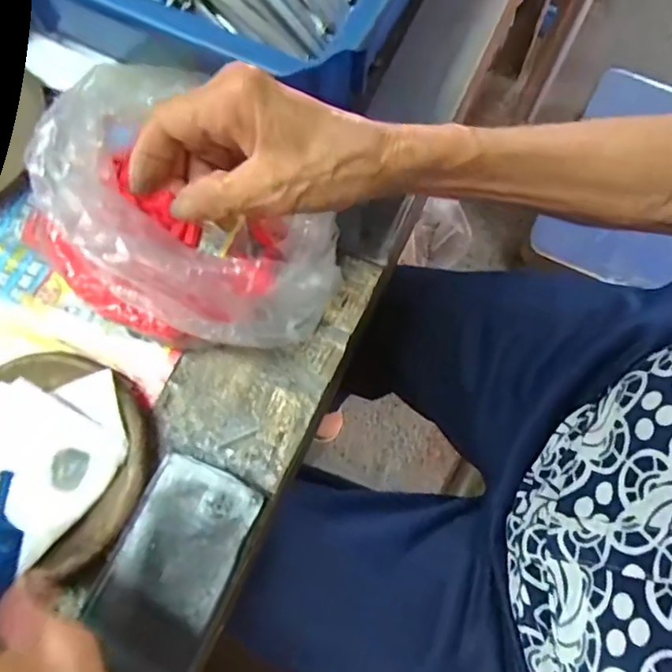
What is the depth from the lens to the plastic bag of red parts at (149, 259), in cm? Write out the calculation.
Edge pixels: (22, 233), (337, 233)
True size across the line of sight ≈ 16.0 cm
Size in the image = 337 − 22 = 315 px
Focal length ≈ 550 px
Depth = focal length × true size ÷ size in the image = 550 × 16.0 ÷ 315 = 27.9 cm
